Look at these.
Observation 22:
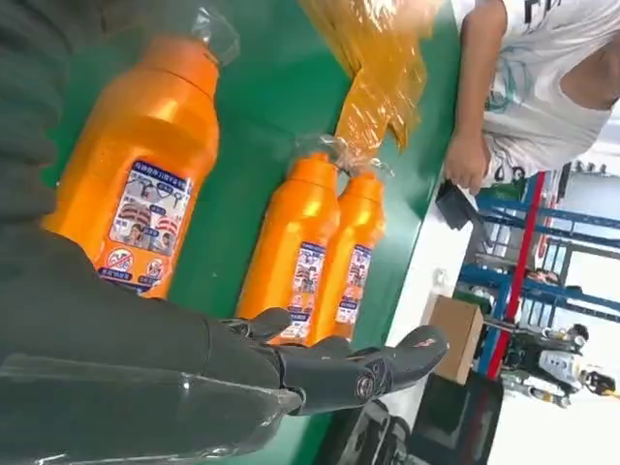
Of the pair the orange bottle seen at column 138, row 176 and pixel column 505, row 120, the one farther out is pixel column 505, row 120.
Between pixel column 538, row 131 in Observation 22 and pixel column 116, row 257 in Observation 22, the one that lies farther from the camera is pixel column 538, row 131 in Observation 22.
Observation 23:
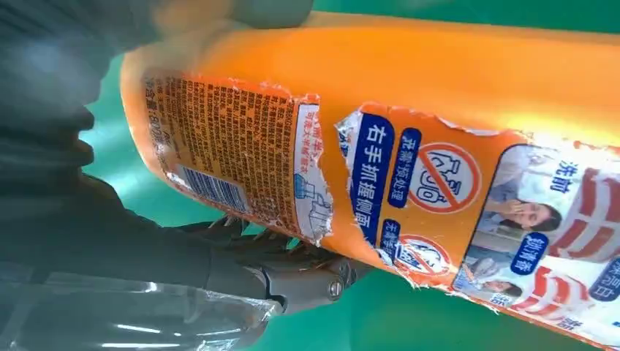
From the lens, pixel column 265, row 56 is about 8.7cm away.
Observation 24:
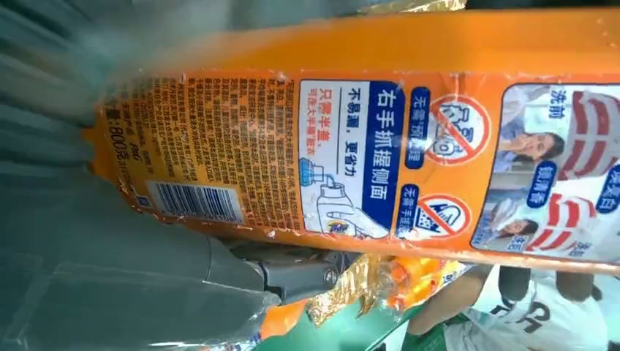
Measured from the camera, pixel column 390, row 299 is 58.9cm away.
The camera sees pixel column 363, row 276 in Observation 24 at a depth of 53.4cm.
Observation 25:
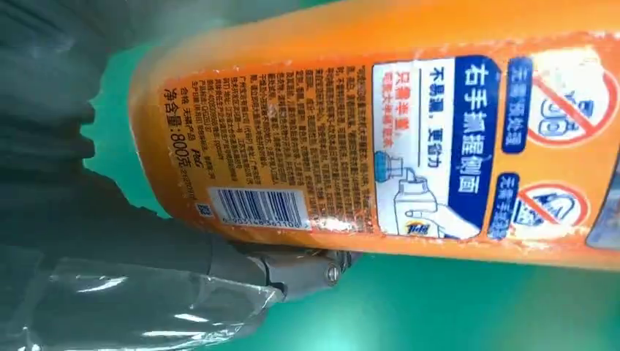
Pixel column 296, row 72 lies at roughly 7.6cm from the camera.
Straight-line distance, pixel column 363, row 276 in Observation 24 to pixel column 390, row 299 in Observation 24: 10.1cm.
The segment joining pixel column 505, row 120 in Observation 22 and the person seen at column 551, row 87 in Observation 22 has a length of 12.7cm.
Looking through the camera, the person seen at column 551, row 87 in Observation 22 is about 91.3cm away.
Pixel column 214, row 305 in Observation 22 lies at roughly 41.5cm from the camera.
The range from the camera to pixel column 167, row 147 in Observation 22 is 26.9cm.
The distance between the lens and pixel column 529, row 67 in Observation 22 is 91.2cm.
